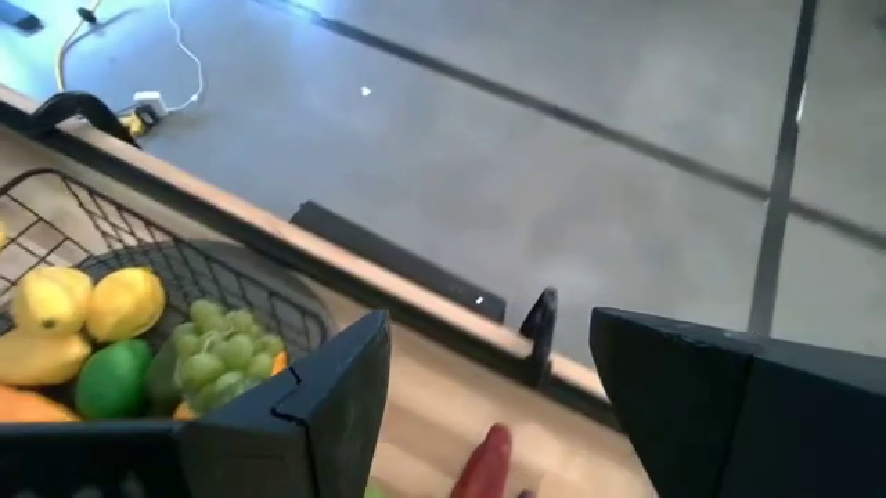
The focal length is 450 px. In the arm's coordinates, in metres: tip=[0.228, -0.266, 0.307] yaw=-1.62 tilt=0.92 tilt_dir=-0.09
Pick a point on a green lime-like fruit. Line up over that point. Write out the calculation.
Green lime-like fruit: pixel (112, 389)
Spot straight below the gripper: (445, 470)
Gap right in the image ≈ -0.263 m
Gap up in the image ≈ 0.048 m
Image right, in the arm's axes = (cos(yaw), sin(yaw)) = (cos(-1.62), sin(-1.62)) = (-0.049, -0.999)
Image up, in the arm's axes = (-sin(yaw), cos(yaw)) = (0.999, -0.049)
Move = gap right × image right + gap up × image up = -0.263 × (-0.049, -0.999) + 0.048 × (0.999, -0.049) = (0.061, 0.260) m
Target = tip + move = (0.228, -0.266) + (0.061, 0.260) = (0.289, -0.006) m
Distance to move = √(0.061² + 0.260²) = 0.267 m
Lined up before the move (within 0.02 m)? 0.267 ≥ 0.02, so no
